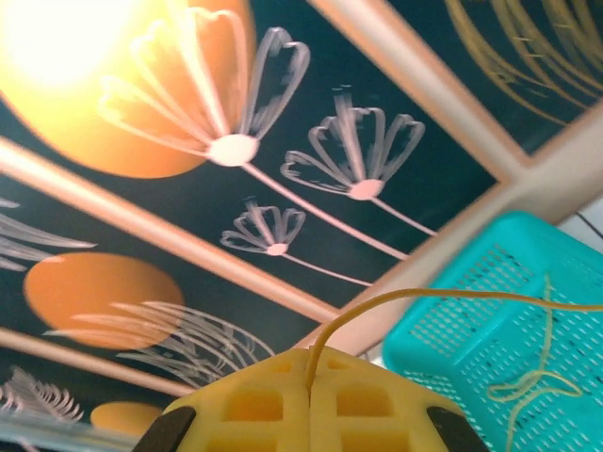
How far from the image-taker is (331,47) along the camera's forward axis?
1.197 ft

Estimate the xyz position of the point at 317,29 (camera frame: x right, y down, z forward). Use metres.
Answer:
(0.015, -0.192, 0.354)

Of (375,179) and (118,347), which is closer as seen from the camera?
(375,179)

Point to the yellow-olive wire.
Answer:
(424,292)

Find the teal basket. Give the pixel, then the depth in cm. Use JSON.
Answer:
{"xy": [443, 325], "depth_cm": 50.8}

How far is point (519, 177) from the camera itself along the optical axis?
1.560 feet

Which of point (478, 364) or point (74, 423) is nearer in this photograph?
point (478, 364)

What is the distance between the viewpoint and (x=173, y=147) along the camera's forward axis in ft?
1.373

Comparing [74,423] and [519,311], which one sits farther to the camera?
[74,423]

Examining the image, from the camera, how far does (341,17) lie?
0.349 meters

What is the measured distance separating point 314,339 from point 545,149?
45.5 cm

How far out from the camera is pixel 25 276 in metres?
0.525

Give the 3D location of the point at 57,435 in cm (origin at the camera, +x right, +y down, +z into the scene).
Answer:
(-51.4, 43.2, 77.5)

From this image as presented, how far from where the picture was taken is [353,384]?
71 mm

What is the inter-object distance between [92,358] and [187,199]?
0.402 m

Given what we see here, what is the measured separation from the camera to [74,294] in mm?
553

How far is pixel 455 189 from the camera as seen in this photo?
1.577ft

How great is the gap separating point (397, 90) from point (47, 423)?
0.919 metres

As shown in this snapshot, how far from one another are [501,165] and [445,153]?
0.264 ft
